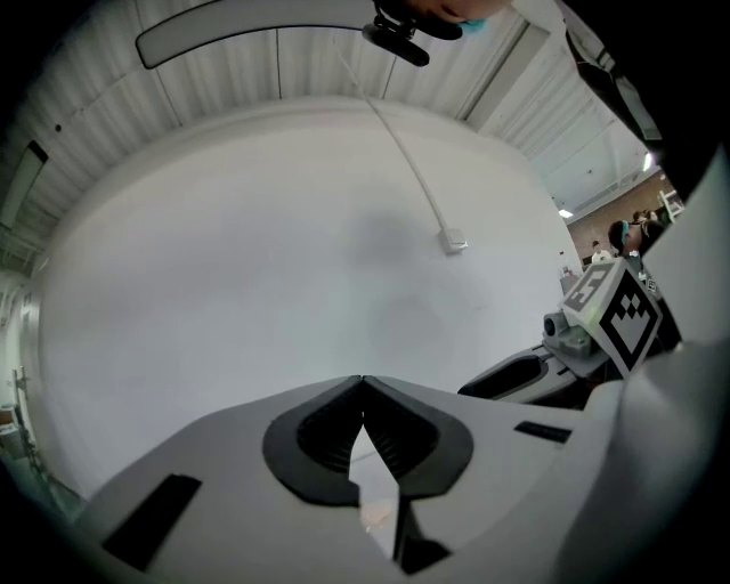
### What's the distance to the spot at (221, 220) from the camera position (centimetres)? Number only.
44.0

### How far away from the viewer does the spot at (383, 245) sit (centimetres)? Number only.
52.7

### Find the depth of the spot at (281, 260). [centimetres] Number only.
45.4

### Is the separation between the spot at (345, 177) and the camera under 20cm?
No

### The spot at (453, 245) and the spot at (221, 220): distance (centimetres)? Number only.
76.8

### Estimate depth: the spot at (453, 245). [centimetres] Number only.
53.4

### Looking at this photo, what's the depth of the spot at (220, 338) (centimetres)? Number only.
37.5

